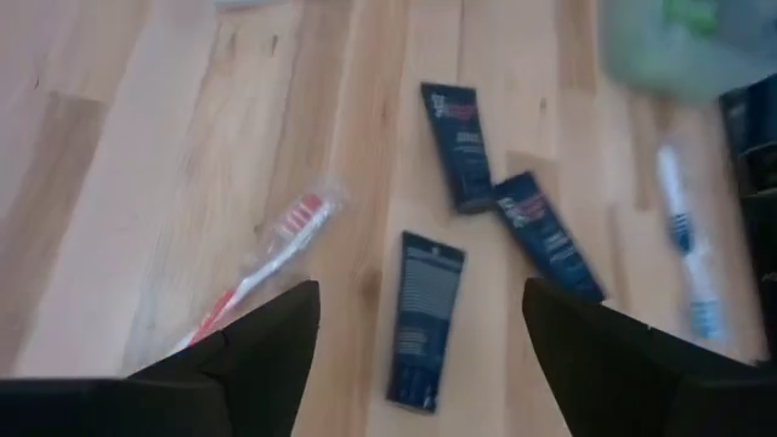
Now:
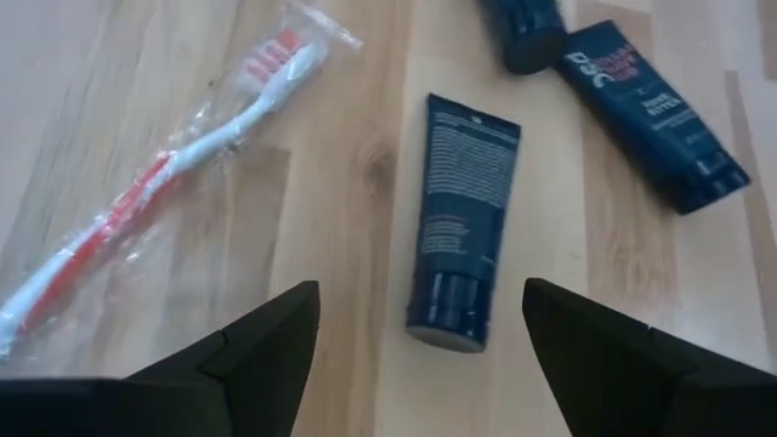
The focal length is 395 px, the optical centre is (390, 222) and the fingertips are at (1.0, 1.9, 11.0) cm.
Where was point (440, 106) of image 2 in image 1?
[411, 243]
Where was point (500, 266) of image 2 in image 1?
[446, 362]
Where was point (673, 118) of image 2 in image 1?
[561, 253]
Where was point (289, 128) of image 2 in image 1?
[309, 259]
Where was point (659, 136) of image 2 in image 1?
[553, 267]
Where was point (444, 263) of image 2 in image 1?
[411, 362]
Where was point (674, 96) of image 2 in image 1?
[564, 235]
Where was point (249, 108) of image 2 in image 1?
[285, 249]
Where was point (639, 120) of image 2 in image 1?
[541, 254]
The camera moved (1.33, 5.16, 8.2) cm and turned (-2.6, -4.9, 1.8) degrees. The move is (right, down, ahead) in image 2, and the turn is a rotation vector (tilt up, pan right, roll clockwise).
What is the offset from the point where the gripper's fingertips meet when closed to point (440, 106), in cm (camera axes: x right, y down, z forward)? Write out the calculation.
Same point in image 1: (411, 243)
Lens distortion: small
With the camera's turn undone = (411, 243) rotated by (2.6, 4.9, -1.8) degrees = (445, 224)
Disparity in y = 224 − 106 = 118 px
Pixels from centre = 224 − 222 = 2 px
Depth = (focal length × move down − pixels from centre × move ahead) / disparity = (395 × 5.16 − 2 × 8.2) / 118 = (2038.2 − 16.4) / 118 = 2021.8 / 118 = 17.1 cm
Right of the camera = (x − centre x) × depth / focal length = (440 − 390) × 17.1 / 395 = 2.2 cm
Down from the camera = (y − centre y) × depth / focal length = (106 − 222) × 17.1 / 395 = -5.0 cm
Offset = (right, down, depth) − fingertips = (2.2, -5.0, 17.1) − (1.0, 1.9, 11.0) = (1.2, -6.9, 6.1) cm
Would closing now pinch that exact spot? no
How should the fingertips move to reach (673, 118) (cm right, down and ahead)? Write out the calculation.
Same point in image 1: (561, 253)
Lens distortion: small
With the camera's turn undone = (561, 253) rotated by (2.6, 4.9, -1.8) degrees = (603, 230)
Disparity in y = 230 − 118 = 112 px
Pixels from centre = 230 − 222 = 8 px
Depth = (focal length × move down − pixels from centre × move ahead) / disparity = (395 × 5.16 − 8 × 8.2) / 112 = (2038.2 − 65.6) / 112 = 1972.6 / 112 = 17.6 cm
Right of the camera ≈ 12.8 cm
Down from the camera ≈ -4.7 cm
Offset = (right, down, depth) − fingertips = (12.8, -4.7, 17.6) − (1.0, 1.9, 11.0) = (11.8, -6.6, 6.6) cm
Would closing now pinch that exact spot? no
